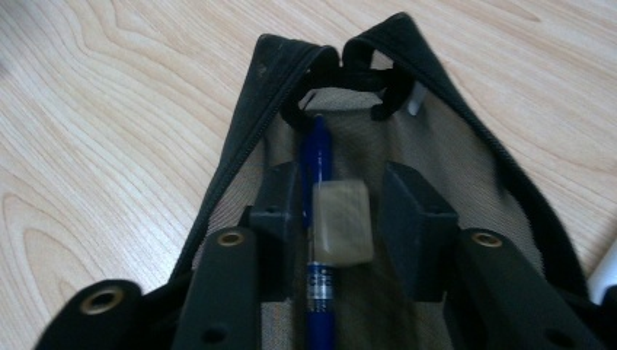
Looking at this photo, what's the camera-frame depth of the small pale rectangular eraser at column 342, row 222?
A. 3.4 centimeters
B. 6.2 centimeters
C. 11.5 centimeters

C

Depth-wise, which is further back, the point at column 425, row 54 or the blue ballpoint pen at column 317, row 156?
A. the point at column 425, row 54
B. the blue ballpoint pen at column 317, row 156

B

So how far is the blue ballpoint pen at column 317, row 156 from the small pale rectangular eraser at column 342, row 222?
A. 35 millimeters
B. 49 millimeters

B

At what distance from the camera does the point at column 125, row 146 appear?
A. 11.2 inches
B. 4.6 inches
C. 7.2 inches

C

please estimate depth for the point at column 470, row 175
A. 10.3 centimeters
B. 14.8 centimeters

B

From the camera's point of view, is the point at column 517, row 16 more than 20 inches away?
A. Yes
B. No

B

